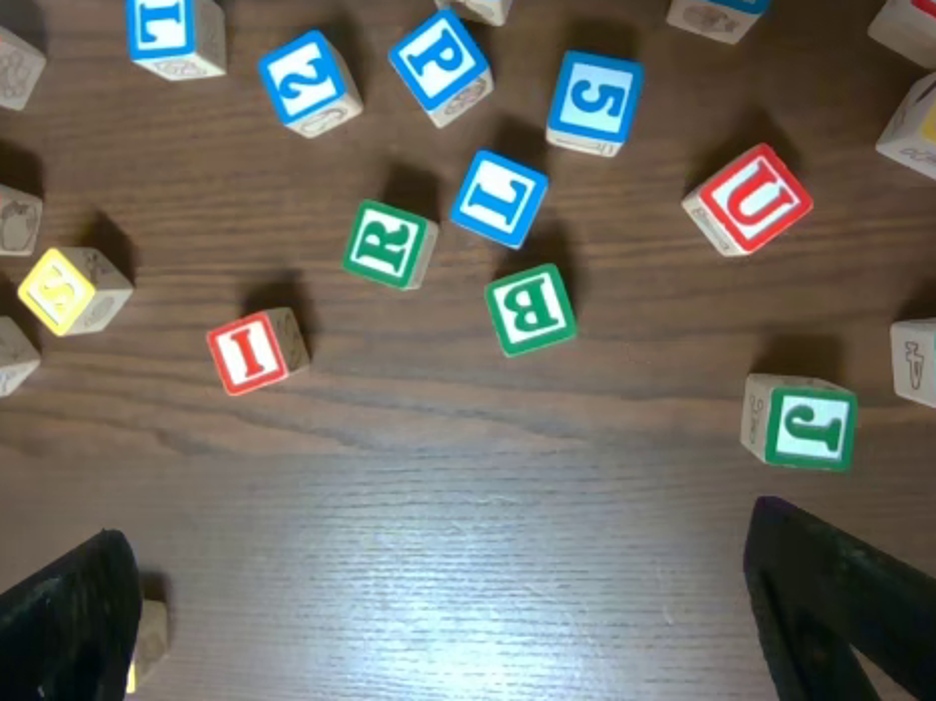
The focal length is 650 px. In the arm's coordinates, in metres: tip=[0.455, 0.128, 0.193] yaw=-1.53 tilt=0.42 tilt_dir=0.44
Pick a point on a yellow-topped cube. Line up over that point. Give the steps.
Yellow-topped cube: at (77, 290)
Where the gripper would land: (501, 397)
Error right in the image ≈ -0.187 m
Error up in the image ≈ 0.046 m
Image right, in the arm's axes = (cos(yaw), sin(yaw)) = (cos(-1.53), sin(-1.53)) = (0.041, -0.999)
Image up, in the arm's axes = (-sin(yaw), cos(yaw)) = (0.999, 0.041)
Move = error right × image right + error up × image up = -0.187 × (0.041, -0.999) + 0.046 × (0.999, 0.041) = (0.038, 0.189) m
Goal = tip + move = (0.455, 0.128) + (0.038, 0.189) = (0.493, 0.317) m
Distance to move = √(0.038² + 0.189²) = 0.193 m
Lined up before the move (within 0.02 m)? 0.193 ≥ 0.02, so no
